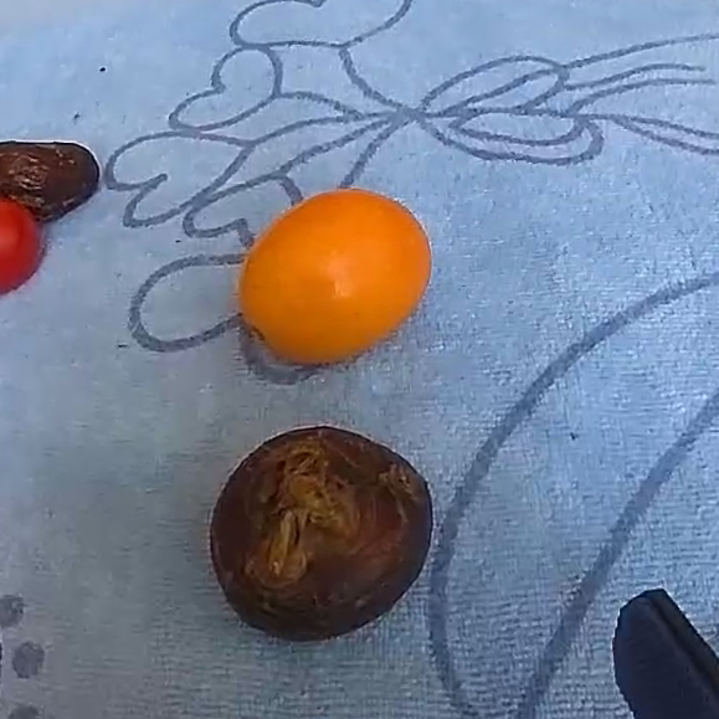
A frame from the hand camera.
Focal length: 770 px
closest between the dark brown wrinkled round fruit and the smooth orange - the dark brown wrinkled round fruit
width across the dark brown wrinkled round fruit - 3.9 cm
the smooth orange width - 4.4 cm
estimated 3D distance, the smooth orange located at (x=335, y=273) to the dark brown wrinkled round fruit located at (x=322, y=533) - 5.8 cm
